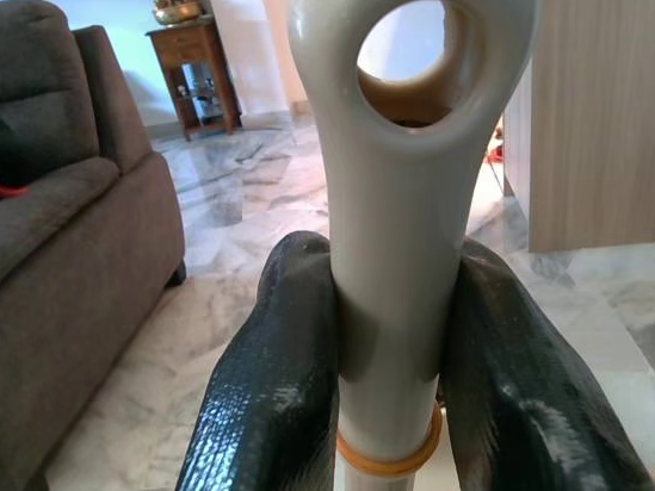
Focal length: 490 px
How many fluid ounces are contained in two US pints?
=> Two US pints contain 32 US fluid ounces.
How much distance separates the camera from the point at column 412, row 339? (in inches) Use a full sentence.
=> In camera coordinates, the point at column 412, row 339 has a depth of 3.2 inches.
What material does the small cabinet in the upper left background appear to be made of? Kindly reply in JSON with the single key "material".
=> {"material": "wood"}
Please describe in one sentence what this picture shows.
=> Two dark gripper fingers hold a cream-coloured handle with a hole near its end, in a room with a marble-patterned floor and furniture in the background.
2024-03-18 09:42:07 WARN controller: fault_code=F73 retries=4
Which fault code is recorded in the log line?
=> F73
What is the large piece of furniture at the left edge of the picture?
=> A greyish-brown upholstered sofa
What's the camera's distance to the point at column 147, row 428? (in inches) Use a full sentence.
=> From where the picture was taken, the point at column 147, row 428 is about 43.7 inches away.
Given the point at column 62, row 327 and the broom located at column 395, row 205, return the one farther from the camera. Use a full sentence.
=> For the point at column 62, row 327 versus the broom located at column 395, row 205, the deeper object is the point at column 62, row 327.
